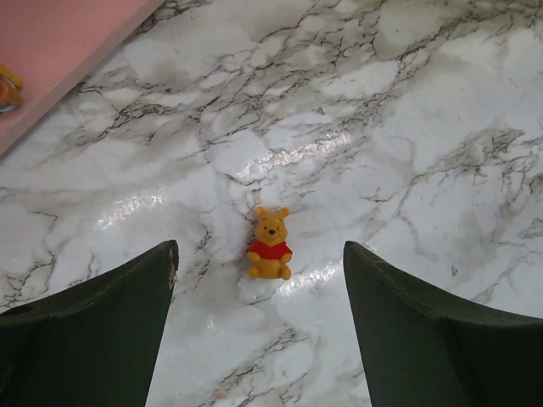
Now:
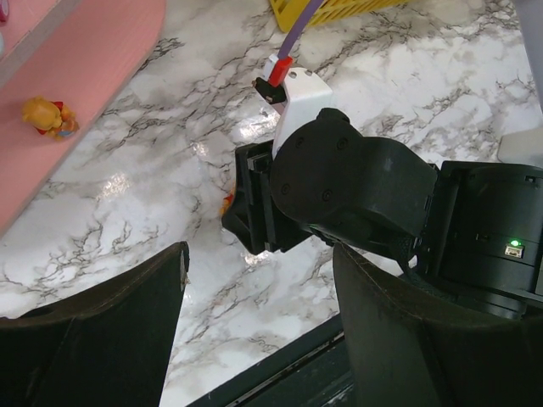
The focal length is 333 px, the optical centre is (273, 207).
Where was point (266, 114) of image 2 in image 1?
[323, 112]
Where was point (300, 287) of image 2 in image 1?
[353, 379]
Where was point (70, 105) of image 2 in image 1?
[15, 68]
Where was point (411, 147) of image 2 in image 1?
[534, 177]
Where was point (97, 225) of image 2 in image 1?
[49, 256]
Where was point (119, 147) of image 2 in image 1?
[97, 141]
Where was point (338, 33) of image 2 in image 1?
[435, 6]
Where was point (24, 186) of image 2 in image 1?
out of view
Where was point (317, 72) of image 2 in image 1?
[402, 58]
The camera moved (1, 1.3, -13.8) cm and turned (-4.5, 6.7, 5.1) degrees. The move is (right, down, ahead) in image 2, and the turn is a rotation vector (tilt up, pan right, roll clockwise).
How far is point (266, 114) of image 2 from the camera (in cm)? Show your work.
In image 1: (323, 112)
Lens distortion: small
With the camera's turn undone = (323, 112) rotated by (4.5, -6.7, -5.1) degrees = (275, 82)
Shift in y = 82 - 114 = -32 px
Pixels from centre = 82 - 207 = -125 px
Depth = (focal length · move down - pixels from centre · move ahead) / shift = (333 · 1.3 - (-125) · (-13.8)) / (-32) = (432.9 - 1725) / (-32) = -1292.1 / (-32) = 40.4 cm
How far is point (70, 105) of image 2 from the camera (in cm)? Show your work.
In image 1: (15, 68)
Lens distortion: small
With the camera's turn undone = (15, 68) rotated by (4.5, -6.7, -5.1) degrees = (-81, 48)
Shift in x = -81 - 70 = -151 px
Pixels from centre = -81 - 273 = -354 px
Depth = (focal length · move right - pixels from centre · move ahead) / shift = (333 · 1 - (-354) · (-13.8)) / (-151) = (333 - 4885.2) / (-151) = -4552.2 / (-151) = 30.1 cm
